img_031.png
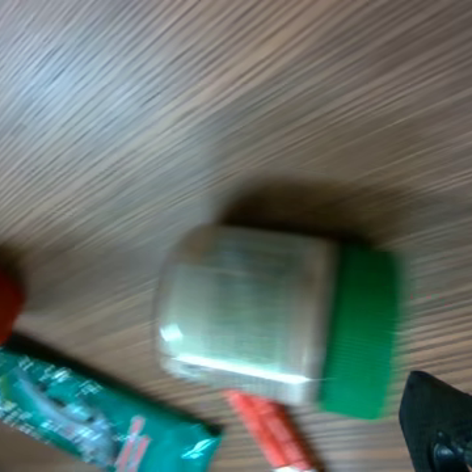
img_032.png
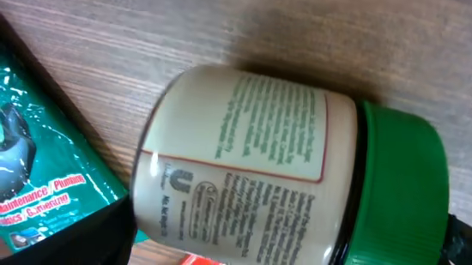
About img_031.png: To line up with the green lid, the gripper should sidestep right.
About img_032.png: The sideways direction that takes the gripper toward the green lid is right.
